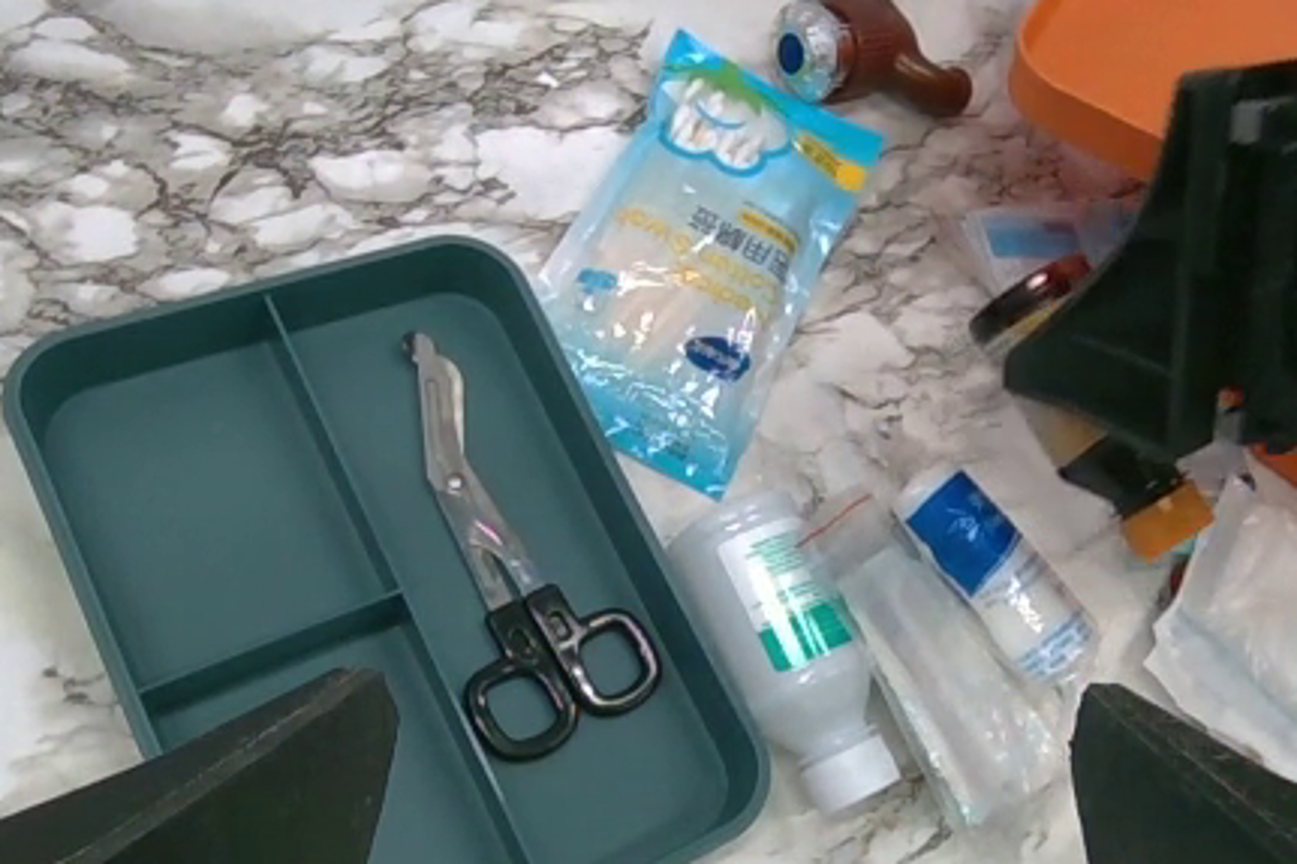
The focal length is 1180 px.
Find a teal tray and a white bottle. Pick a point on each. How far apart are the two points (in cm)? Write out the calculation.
Teal tray: pixel (224, 444), depth: about 36.4 cm
White bottle: pixel (771, 609), depth: about 36.0 cm
Difference in the image plane: about 17.7 cm
Depth difference = 36.4 - 36.0 = 0.4 cm
Straight-line distance = sqrt(difference in the image plane^2 + depth difference^2) = sqrt(17.7^2 + 0.4^2) = 17.7 cm
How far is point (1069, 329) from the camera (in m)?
0.351
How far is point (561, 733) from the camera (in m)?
0.364
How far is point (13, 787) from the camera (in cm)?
31.5
